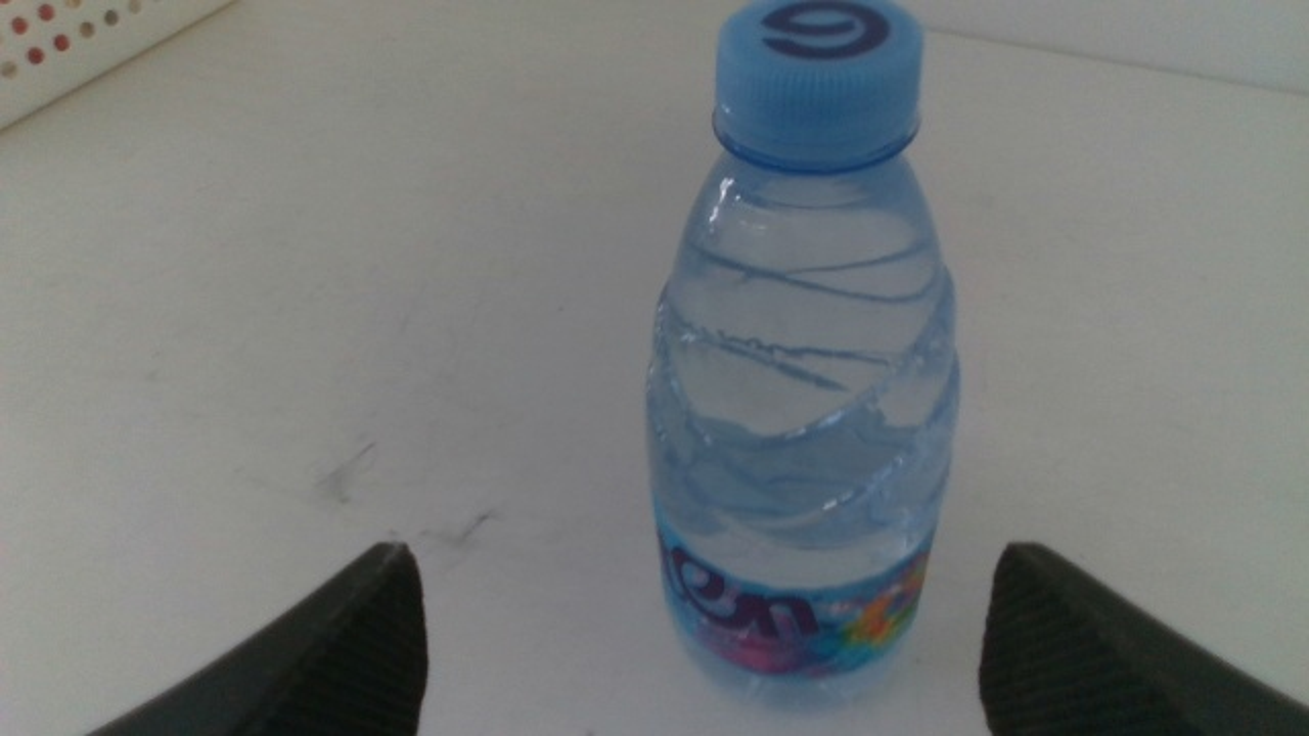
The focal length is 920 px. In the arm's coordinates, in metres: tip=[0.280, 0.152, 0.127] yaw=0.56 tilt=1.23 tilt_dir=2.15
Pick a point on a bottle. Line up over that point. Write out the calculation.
Bottle: at (802, 381)
Going straight down, the gripper lands: below the picture
Offset right in the picture ≈ 0.020 m
Offset up in the picture ≈ 0.054 m
Picture right, in the arm's axes = (cos(yaw), sin(yaw)) = (cos(0.56), sin(0.56)) = (0.847, 0.531)
Picture up, in the arm's axes = (-sin(yaw), cos(yaw)) = (-0.531, 0.847)
Move = offset right · picture right + offset up · picture up = 0.020 · (0.847, 0.531) + 0.054 · (-0.531, 0.847) = (-0.012, 0.056) m
Goal = tip + move = (0.280, 0.152) + (-0.012, 0.056) = (0.268, 0.208) m
Distance to move = √((-0.012)² + 0.056²) = 0.057 m
Lined up already (within 0.02 m)? 0.057 ≥ 0.02, so no
